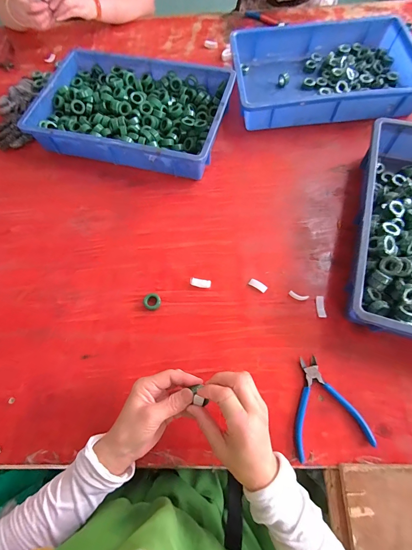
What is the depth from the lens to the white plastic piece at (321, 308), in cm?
49.5
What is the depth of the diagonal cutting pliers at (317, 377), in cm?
43.3
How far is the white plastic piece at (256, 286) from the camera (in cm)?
51.9
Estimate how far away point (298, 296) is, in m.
0.503
